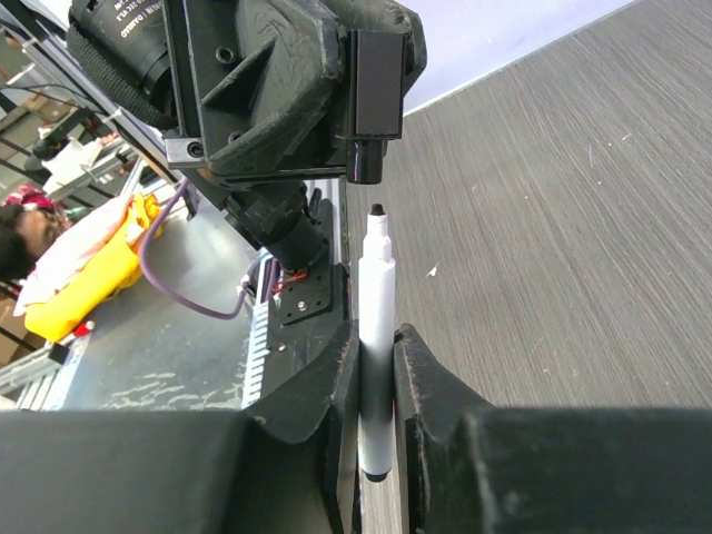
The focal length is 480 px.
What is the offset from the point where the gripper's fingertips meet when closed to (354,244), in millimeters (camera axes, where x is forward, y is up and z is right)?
(456, 48, -7)

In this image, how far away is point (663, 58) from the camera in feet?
1.730

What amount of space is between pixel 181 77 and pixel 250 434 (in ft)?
0.551

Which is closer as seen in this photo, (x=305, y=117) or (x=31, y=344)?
(x=305, y=117)

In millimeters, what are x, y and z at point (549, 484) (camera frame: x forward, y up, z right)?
(30, -14, 12)

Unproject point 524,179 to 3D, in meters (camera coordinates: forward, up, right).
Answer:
(0.521, 0.096, 0.186)

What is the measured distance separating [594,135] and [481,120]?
160 millimetres

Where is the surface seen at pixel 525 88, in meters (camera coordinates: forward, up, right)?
(0.622, 0.235, 0.224)

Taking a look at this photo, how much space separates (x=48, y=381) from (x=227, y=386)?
401mm

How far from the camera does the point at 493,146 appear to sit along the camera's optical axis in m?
0.582

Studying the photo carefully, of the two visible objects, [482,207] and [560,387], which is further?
[482,207]

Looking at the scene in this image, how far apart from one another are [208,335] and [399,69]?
57.8cm

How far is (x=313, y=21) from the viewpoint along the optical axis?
105mm

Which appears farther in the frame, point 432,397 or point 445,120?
point 445,120

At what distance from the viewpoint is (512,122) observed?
23.32 inches

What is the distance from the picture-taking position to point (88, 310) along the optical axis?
79.9 cm

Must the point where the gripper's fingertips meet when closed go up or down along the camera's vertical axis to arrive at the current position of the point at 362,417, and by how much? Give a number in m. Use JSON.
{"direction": "down", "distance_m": 0.020}

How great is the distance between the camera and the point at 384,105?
107 mm

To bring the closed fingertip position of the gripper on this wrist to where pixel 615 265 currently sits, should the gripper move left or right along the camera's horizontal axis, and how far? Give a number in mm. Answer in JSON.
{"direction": "right", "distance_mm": 219}

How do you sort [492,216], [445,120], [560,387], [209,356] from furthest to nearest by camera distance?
[445,120] → [209,356] → [492,216] → [560,387]

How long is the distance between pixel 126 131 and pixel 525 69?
619 mm

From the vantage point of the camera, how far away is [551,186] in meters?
0.494

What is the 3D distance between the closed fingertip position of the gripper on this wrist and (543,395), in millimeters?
271

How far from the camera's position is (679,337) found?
33.9 cm

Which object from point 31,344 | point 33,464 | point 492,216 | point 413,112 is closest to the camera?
point 33,464

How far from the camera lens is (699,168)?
417 millimetres

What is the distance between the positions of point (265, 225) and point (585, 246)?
0.323 meters
